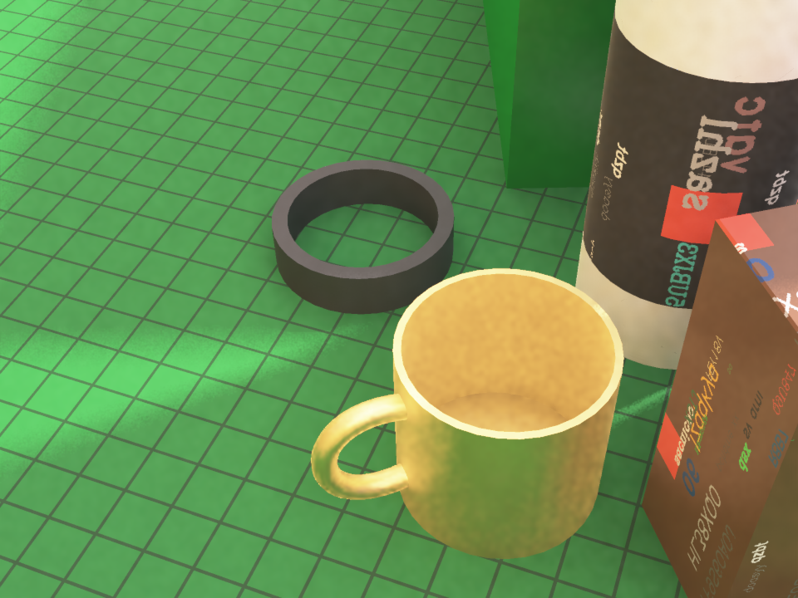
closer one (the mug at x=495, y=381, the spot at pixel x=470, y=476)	The spot at pixel x=470, y=476.
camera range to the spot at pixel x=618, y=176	16.9 in.
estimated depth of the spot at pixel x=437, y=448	14.8 in.
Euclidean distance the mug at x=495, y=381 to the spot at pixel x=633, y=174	4.3 in.
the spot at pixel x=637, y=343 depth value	18.8 in.
